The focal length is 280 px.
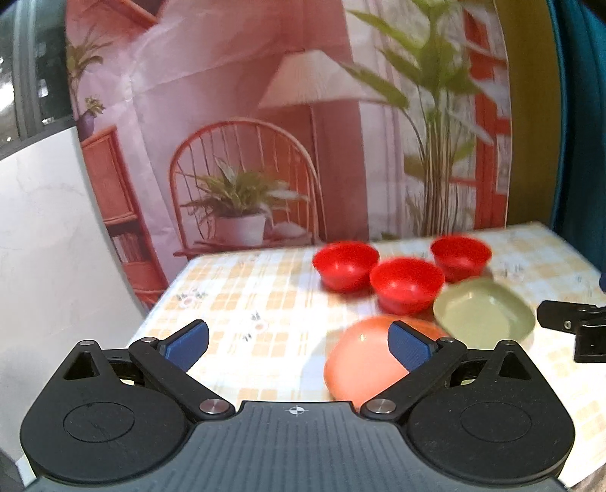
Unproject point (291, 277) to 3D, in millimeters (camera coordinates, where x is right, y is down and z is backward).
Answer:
(-10, 44, -569)

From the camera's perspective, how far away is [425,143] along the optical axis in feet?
1.912

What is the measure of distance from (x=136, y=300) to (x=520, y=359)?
1.324 meters

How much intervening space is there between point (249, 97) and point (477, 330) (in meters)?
0.662

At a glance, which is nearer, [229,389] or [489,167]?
[229,389]

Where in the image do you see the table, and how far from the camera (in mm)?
(235, 302), 521 mm

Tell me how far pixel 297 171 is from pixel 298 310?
35.8cm

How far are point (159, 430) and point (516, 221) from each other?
88.9 cm

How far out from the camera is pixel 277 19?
479 millimetres

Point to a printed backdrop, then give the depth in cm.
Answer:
(264,132), 63.0 cm

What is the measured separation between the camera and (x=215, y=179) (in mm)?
709

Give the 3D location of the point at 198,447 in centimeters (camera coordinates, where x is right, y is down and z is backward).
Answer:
(-2.0, 3.8, -4.5)

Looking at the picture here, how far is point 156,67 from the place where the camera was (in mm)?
560

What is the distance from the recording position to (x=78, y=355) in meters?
0.073

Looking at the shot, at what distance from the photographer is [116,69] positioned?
0.560 meters

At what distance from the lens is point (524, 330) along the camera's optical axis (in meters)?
0.304

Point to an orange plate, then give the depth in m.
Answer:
[365,365], 0.345 m

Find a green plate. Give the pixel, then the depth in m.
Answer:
(483, 313), 0.371 m

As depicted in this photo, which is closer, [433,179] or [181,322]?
[181,322]

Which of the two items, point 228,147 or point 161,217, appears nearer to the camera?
point 228,147

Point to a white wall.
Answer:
(49,246)

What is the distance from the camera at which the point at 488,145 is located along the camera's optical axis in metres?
0.545
